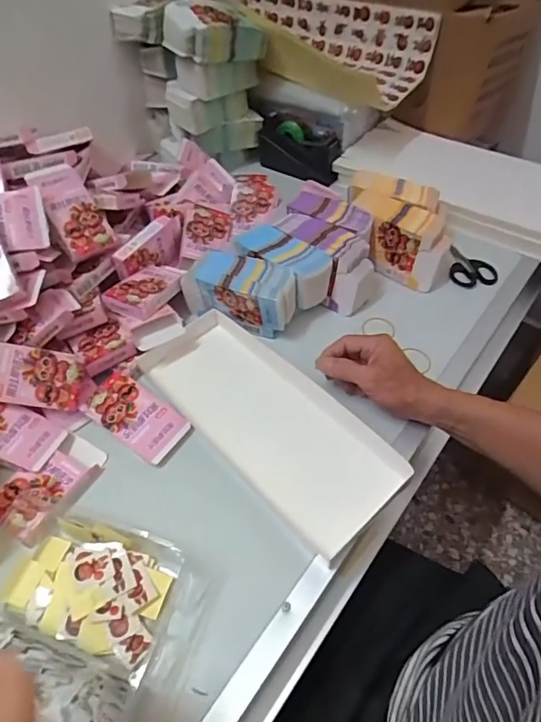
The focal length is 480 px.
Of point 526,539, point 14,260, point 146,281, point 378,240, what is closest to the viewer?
point 14,260

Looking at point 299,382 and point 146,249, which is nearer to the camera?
point 299,382

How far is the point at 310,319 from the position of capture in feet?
2.249

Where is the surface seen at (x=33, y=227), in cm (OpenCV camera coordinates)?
(-28.7, -16.2, 58.6)

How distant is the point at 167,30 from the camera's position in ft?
2.611

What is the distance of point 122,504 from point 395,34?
97.6 centimetres

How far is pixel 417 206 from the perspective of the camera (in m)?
0.706

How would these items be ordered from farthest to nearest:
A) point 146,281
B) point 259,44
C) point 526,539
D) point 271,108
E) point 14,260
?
point 526,539 → point 271,108 → point 259,44 → point 146,281 → point 14,260

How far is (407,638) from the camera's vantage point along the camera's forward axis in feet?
1.701

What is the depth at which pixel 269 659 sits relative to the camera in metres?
0.434

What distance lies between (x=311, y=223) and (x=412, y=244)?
0.145 meters

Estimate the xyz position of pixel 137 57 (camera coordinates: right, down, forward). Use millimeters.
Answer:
(-236, -537, 855)

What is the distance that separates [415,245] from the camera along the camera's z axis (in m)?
0.675

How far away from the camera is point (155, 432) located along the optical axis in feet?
1.822

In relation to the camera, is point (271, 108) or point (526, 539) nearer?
point (271, 108)

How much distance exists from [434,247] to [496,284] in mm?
129

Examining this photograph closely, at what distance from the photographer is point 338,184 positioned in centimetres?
91.5

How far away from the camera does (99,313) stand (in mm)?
611

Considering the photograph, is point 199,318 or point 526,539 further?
point 526,539

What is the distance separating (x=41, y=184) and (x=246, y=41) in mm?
472

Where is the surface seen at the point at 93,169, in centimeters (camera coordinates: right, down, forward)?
(-30.4, -32.9, 83.1)

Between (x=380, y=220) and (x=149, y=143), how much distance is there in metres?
0.584

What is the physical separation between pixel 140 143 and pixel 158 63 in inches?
8.72
